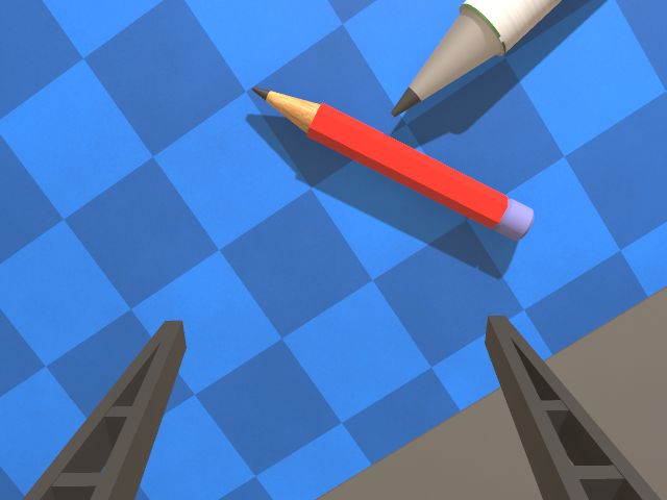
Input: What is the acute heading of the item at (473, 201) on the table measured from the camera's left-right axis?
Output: approx. 26°
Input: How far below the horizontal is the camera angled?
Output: approx. 80°
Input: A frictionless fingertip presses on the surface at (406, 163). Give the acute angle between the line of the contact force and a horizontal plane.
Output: approx. 89°
